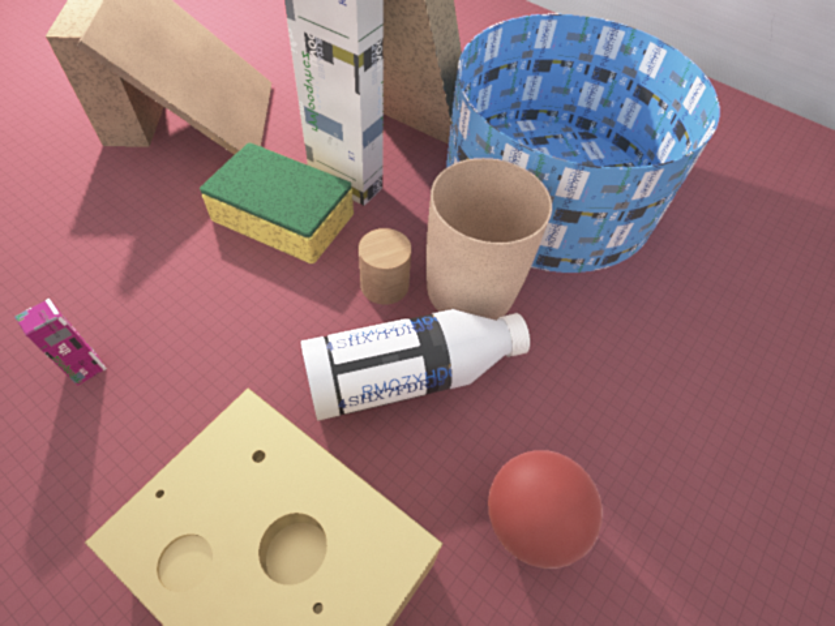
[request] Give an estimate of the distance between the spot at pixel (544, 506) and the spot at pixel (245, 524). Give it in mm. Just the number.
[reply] 159
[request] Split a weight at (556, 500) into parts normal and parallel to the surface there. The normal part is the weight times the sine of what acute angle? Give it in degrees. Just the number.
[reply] 81
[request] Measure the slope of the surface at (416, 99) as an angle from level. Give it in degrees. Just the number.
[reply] 65
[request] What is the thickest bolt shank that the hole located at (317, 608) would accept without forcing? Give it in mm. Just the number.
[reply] 5
